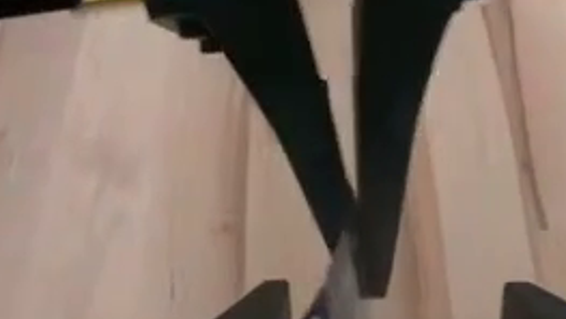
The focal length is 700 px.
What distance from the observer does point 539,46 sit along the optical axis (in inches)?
15.82

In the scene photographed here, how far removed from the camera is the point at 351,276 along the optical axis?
0.484ft

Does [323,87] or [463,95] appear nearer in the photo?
[323,87]

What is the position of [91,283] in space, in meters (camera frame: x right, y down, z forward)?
(-0.083, 0.055, 0.312)

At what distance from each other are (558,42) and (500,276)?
6.47 inches

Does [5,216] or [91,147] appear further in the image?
[91,147]

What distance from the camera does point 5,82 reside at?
0.375 m

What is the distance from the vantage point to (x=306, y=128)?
14.8 centimetres

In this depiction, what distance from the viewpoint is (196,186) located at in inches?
13.46

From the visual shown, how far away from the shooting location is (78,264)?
1.039 ft

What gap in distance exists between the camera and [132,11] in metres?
0.407

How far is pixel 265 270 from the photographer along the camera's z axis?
0.317 metres

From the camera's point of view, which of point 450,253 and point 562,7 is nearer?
point 450,253

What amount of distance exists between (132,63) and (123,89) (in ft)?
0.059

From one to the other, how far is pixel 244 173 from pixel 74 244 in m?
0.085

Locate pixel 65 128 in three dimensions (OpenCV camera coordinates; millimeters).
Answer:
(-108, -15, 359)

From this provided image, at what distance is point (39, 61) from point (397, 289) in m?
0.223

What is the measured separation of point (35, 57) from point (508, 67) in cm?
26.0

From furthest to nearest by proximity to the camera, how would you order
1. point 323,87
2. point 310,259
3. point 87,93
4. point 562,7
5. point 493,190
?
point 562,7
point 87,93
point 493,190
point 310,259
point 323,87

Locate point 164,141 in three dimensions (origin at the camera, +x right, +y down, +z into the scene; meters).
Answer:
(-0.058, -0.009, 0.357)

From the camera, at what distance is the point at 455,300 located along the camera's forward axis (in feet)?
1.017

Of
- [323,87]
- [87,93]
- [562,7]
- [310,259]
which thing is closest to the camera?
[323,87]

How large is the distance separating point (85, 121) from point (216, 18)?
240 mm
